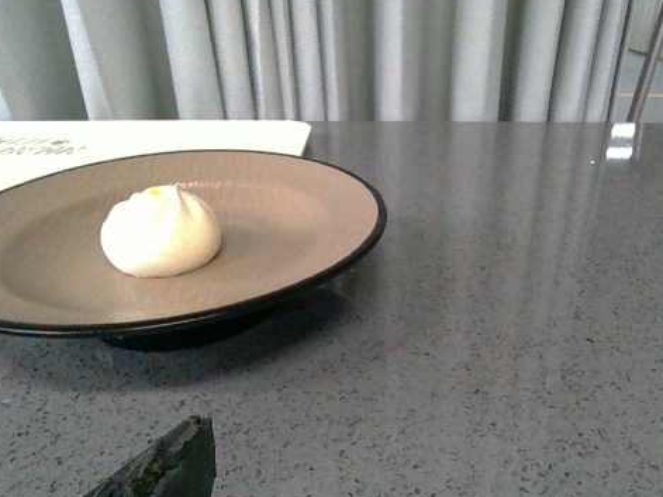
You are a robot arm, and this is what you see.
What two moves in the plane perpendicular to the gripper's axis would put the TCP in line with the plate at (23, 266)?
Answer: Go 190 millimetres left and 52 millimetres down.
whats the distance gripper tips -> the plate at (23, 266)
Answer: About 264 millimetres from the plate at (23, 266).
